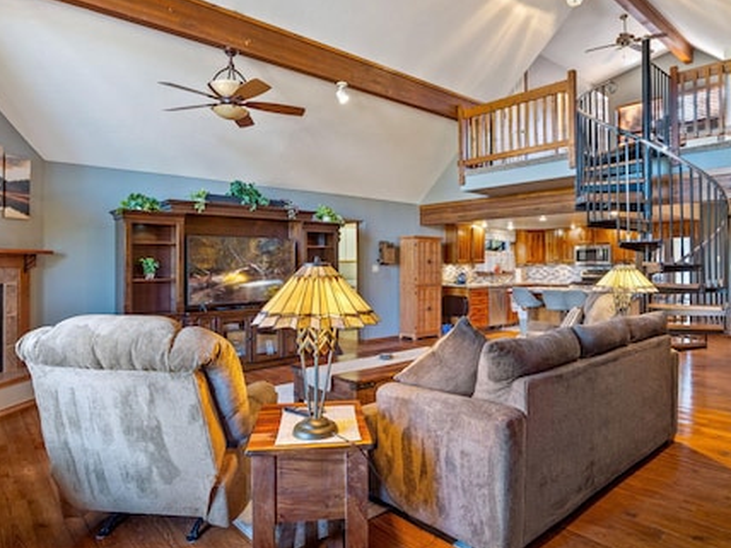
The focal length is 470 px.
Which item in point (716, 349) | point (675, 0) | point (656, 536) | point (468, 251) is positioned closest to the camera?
point (656, 536)

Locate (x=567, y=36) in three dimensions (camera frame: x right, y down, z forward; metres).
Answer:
(3.25, -3.79, 7.18)

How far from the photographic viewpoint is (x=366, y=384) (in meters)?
3.26

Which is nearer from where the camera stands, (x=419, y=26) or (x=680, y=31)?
(x=419, y=26)

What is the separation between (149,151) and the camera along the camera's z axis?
210 inches

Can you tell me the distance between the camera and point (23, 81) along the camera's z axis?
419 centimetres

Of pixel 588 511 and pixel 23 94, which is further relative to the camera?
pixel 23 94

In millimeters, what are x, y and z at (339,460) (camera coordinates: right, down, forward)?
(-94, 704, 1784)

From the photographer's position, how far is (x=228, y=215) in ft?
18.7

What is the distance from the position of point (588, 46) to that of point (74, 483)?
8578mm

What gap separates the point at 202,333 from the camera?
2.06m

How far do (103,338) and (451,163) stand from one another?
21.3 feet

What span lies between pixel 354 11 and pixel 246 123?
171 centimetres

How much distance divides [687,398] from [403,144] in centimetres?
475

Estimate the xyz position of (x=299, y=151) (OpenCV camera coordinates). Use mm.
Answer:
(-852, -1636, 6189)

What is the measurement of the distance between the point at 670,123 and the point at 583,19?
2.53m

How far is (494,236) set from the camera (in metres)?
9.82

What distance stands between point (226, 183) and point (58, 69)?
2241 millimetres

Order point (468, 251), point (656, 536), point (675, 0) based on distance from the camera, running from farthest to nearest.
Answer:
point (468, 251) > point (675, 0) > point (656, 536)

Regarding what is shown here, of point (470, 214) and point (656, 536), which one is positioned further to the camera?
point (470, 214)

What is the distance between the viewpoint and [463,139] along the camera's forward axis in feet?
21.8

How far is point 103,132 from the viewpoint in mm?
4911

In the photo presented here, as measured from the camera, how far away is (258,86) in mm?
3628
